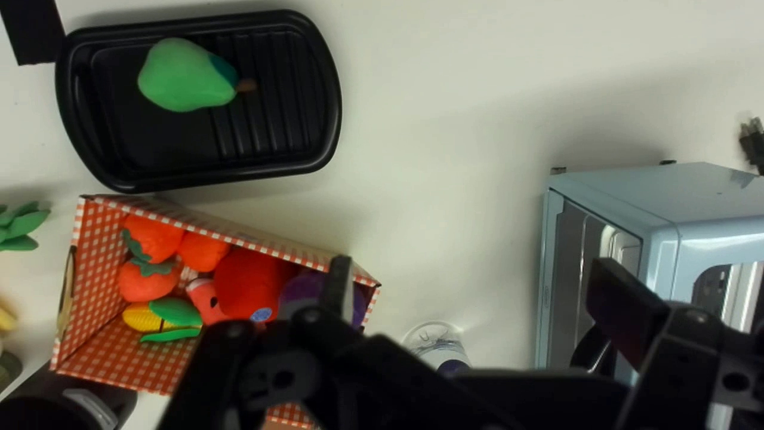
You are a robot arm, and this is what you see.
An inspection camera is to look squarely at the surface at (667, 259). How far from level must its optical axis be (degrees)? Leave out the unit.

82

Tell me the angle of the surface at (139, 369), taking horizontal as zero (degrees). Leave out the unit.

79

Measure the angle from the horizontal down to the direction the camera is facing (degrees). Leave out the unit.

71

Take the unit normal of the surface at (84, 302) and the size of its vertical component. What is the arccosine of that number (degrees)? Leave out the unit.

74

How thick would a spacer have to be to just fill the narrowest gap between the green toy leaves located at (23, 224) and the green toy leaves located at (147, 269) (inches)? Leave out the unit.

3.5

